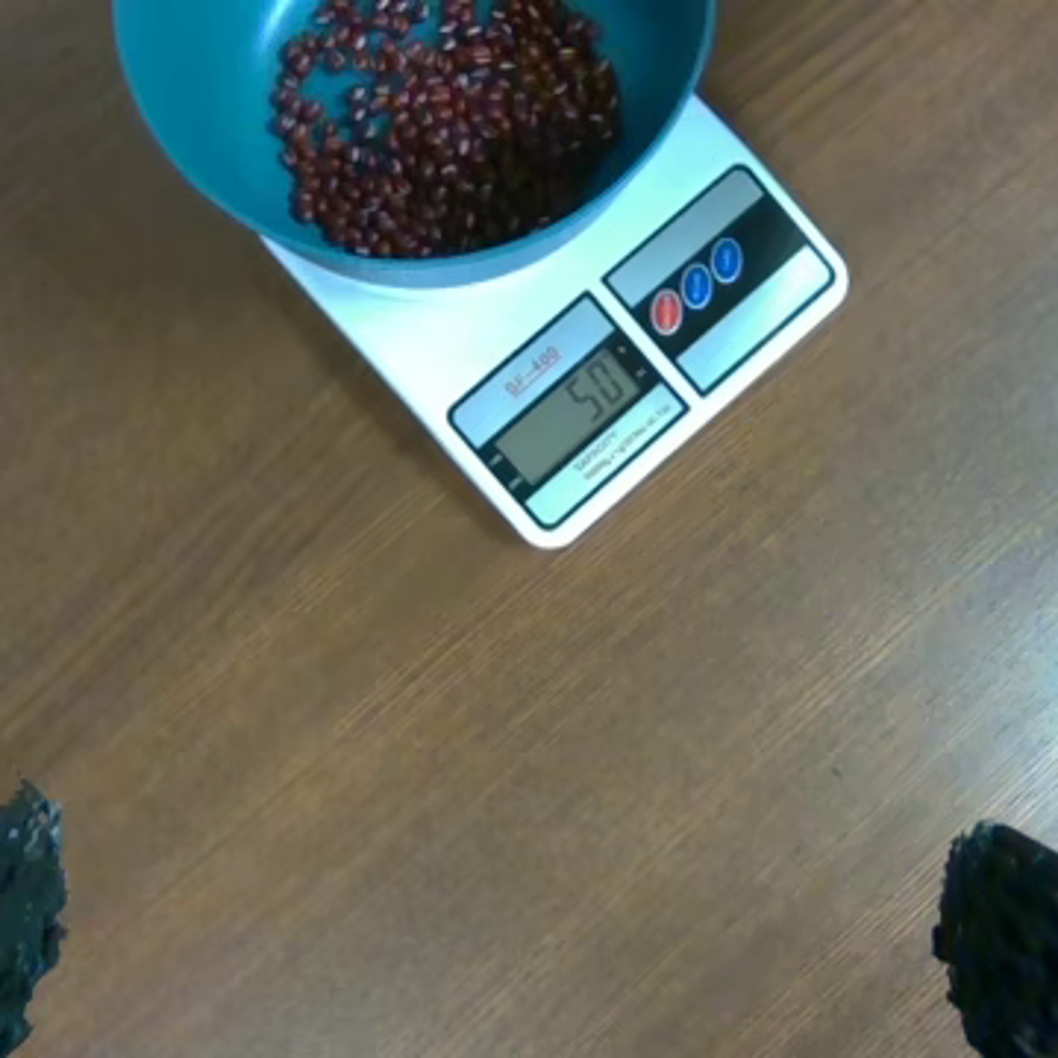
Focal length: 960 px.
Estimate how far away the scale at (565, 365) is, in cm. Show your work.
True span ≈ 15.2 cm
Opposite edges: (409, 405), (728, 128)
Span in the image = √((728 - 409)² + (405 - 128)²) = 422 px
Distance = focal length × true span / span in the image = 960 × 15.2 / 422 = 34.6 cm
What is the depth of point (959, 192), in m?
0.362
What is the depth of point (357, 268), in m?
0.260
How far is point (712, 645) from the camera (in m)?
0.343
